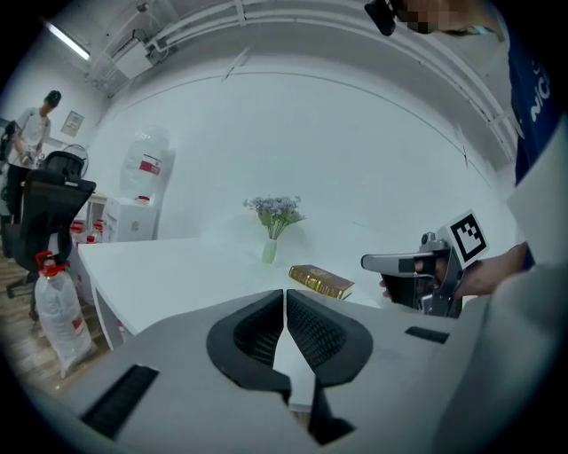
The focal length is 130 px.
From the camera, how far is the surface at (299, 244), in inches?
28.2
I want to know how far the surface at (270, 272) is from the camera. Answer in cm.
53.4
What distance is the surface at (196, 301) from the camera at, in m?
0.232
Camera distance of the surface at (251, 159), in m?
0.751
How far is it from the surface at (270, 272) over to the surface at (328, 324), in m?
0.500
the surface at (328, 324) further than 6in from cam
no
